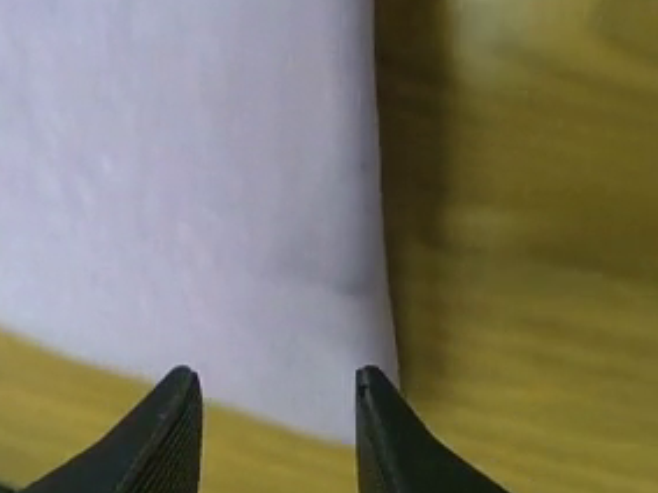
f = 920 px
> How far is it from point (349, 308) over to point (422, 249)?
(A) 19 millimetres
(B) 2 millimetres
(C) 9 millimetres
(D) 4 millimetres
(A)
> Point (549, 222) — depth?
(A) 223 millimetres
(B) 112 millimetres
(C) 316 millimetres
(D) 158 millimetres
(D)
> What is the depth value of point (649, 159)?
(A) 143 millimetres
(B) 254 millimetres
(A)
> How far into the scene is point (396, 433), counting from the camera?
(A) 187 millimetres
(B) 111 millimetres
(B)
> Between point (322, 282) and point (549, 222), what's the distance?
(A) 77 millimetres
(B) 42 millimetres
(B)
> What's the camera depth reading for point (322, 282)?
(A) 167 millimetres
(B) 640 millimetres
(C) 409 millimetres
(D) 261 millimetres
(A)
